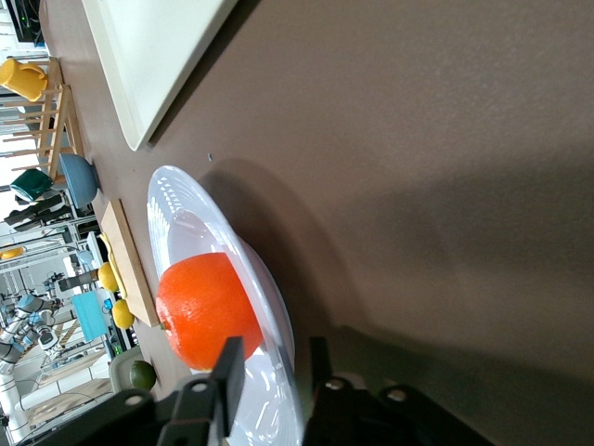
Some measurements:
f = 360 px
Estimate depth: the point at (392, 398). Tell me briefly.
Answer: Estimated at 11 centimeters.
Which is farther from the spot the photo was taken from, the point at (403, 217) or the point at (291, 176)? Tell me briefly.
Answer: I think the point at (291, 176).
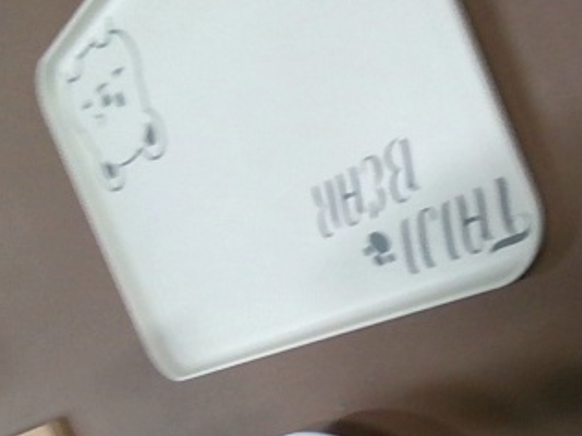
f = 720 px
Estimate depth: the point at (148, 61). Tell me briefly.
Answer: Estimated at 50 centimeters.
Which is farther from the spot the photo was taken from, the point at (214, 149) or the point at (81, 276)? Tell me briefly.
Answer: I think the point at (81, 276).
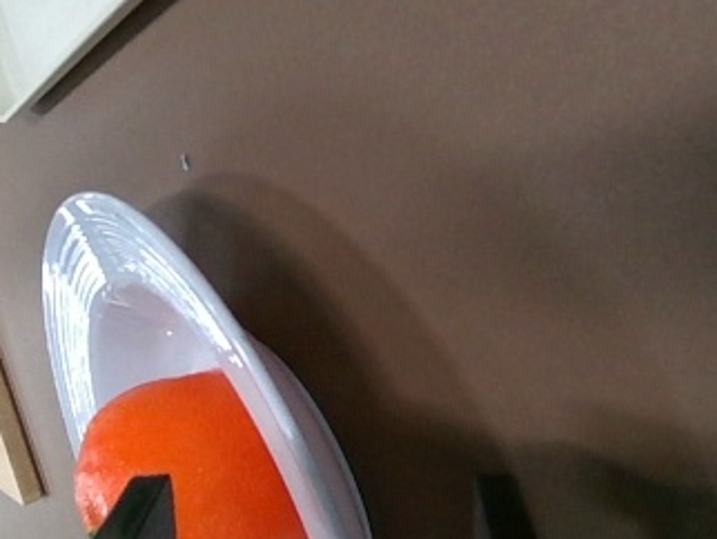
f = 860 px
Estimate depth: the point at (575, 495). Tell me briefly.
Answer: Estimated at 17 centimeters.
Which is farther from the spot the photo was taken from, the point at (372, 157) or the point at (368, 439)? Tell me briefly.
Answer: I think the point at (368, 439).
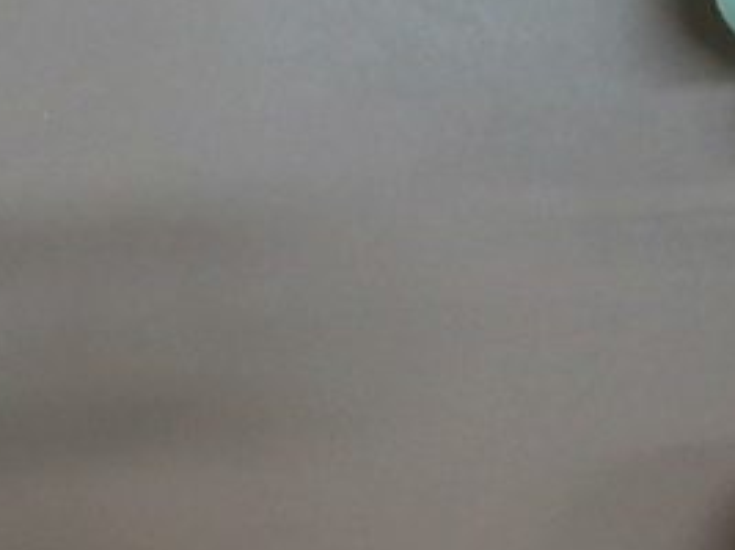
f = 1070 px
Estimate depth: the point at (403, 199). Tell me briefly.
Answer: Estimated at 58 centimeters.
